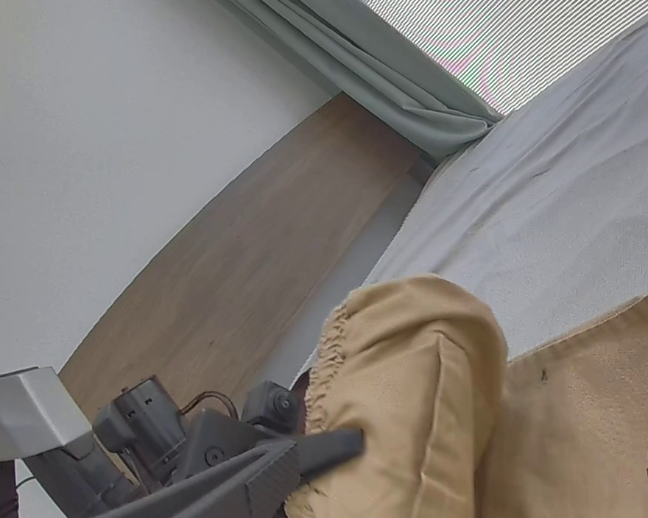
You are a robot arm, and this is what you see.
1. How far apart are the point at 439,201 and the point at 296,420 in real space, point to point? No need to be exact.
About 83 centimeters.
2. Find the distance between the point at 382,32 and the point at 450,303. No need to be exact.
122 centimeters or so.
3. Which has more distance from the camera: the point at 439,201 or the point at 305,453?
The point at 439,201, I'd say.
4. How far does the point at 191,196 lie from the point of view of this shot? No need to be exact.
Looks like 114 centimeters.
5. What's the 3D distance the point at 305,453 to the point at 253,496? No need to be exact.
Somewhere around 10 centimeters.
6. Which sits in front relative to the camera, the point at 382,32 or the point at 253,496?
The point at 253,496 is closer.
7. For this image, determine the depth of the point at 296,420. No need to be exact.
Maybe 25 centimeters.
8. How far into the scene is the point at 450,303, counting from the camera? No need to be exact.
It's 19 centimeters away.
